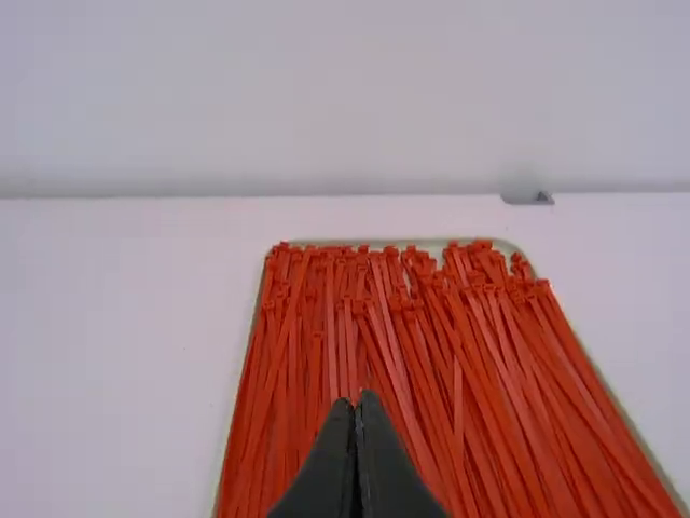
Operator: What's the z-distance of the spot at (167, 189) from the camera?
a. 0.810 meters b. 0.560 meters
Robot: b. 0.560 meters
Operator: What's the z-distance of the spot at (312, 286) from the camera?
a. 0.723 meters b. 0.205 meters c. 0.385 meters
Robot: c. 0.385 meters
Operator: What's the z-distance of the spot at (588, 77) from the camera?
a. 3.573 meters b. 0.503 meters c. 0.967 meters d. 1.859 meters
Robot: b. 0.503 meters
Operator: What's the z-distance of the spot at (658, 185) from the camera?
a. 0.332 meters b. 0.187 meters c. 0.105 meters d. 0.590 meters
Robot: d. 0.590 meters
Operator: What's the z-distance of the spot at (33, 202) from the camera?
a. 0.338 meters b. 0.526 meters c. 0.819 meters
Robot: b. 0.526 meters
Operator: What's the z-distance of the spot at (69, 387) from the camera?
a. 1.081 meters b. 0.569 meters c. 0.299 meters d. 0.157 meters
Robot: c. 0.299 meters
